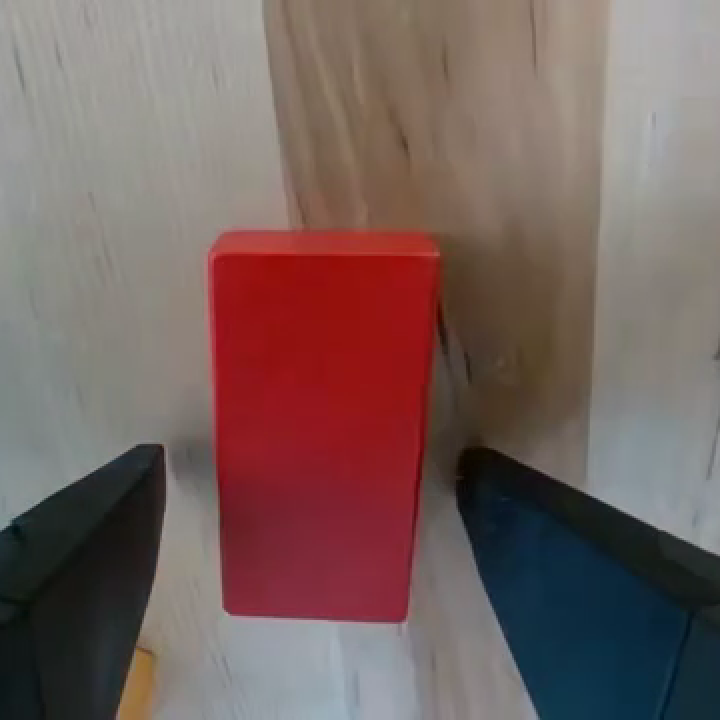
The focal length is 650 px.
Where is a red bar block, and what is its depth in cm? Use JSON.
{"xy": [325, 297], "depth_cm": 7.9}
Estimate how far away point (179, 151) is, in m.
0.09
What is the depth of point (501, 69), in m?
0.08
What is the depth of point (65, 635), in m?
0.06
